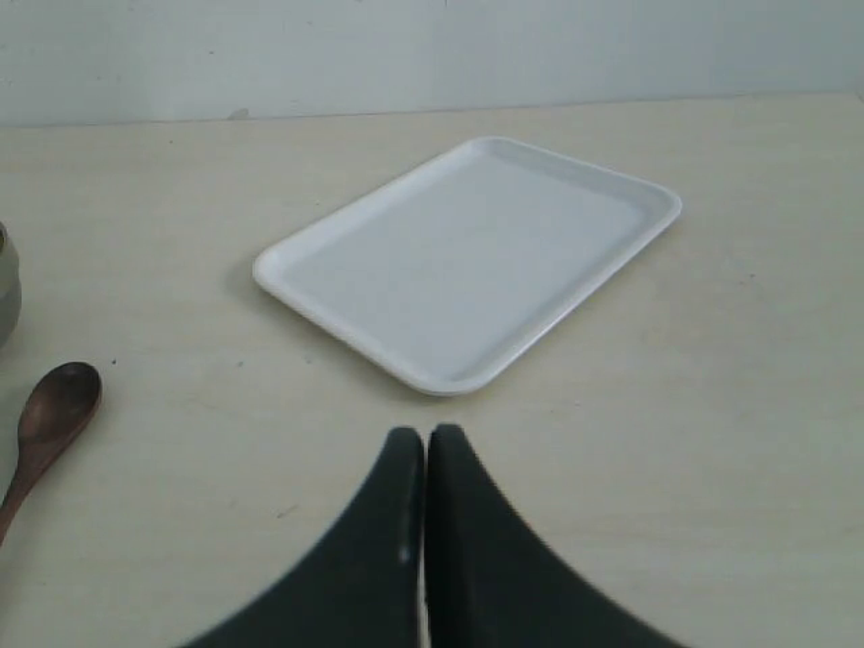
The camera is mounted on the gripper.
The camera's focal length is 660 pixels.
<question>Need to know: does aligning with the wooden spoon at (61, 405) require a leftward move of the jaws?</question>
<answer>Yes.</answer>
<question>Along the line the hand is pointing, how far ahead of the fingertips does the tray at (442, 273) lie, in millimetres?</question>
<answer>310 mm ahead.</answer>
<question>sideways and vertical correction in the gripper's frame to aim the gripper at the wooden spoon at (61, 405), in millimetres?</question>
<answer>Shift 187 mm left and 102 mm down.</answer>
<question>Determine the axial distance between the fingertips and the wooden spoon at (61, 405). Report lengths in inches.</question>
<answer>Around 8.1 in forward.</answer>
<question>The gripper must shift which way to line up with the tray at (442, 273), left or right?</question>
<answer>Right!</answer>
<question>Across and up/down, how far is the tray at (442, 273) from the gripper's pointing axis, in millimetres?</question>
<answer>Move 12 mm right and 66 mm down.</answer>
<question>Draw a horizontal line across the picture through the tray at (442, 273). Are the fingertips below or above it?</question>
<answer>The fingertips appear below the tray at (442, 273) in the picture.</answer>
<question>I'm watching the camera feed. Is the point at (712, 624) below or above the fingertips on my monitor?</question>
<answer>The point at (712, 624) appears below the fingertips in the picture.</answer>
